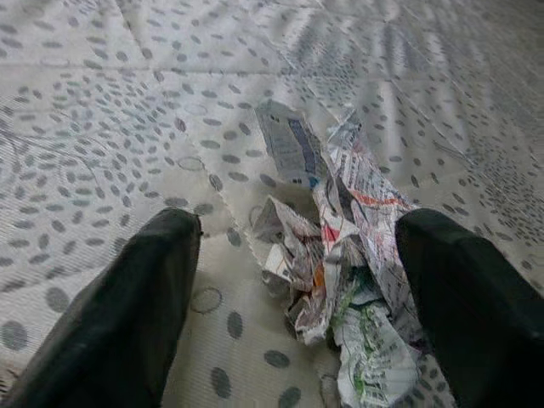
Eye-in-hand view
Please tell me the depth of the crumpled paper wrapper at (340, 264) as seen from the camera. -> About 0.113 meters
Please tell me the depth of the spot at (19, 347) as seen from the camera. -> About 0.090 meters
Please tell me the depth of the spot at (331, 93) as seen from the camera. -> About 0.232 meters
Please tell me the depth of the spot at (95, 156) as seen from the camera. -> About 0.133 meters
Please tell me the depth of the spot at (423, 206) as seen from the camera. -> About 0.192 meters
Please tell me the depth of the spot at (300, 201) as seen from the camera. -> About 0.158 meters
